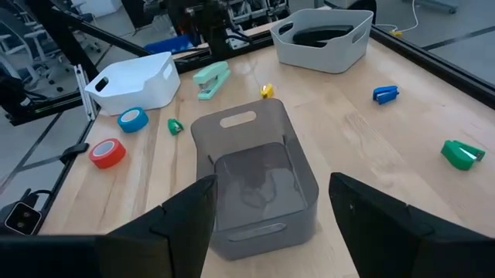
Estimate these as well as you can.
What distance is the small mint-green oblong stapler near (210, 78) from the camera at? Approx. 573 millimetres.
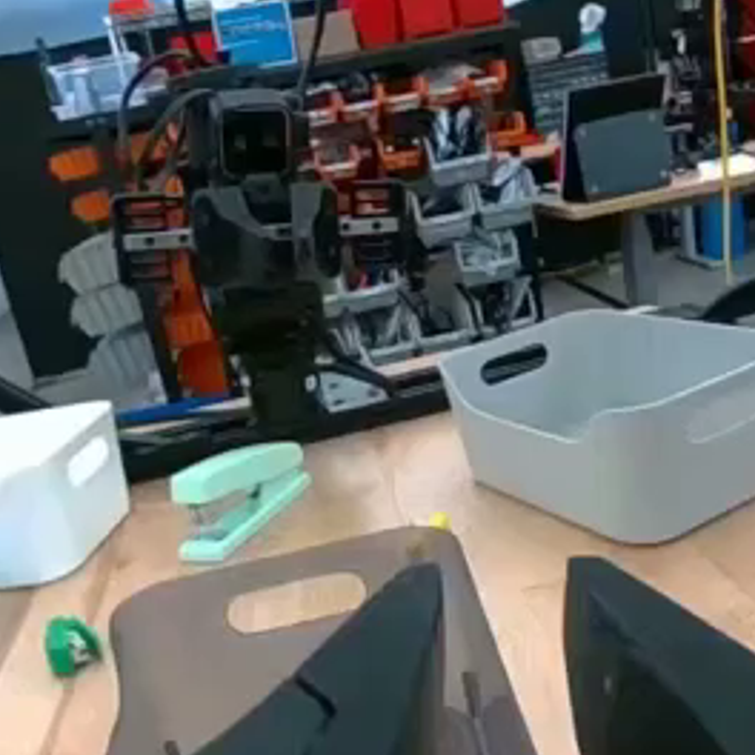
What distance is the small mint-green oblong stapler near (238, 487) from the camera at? Approx. 603 millimetres.
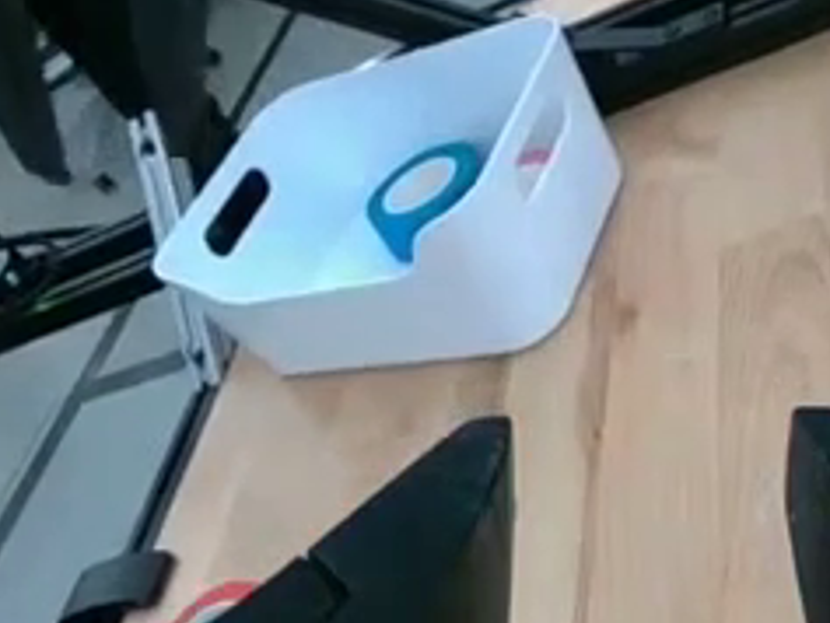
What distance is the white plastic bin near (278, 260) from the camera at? Approx. 574 millimetres.
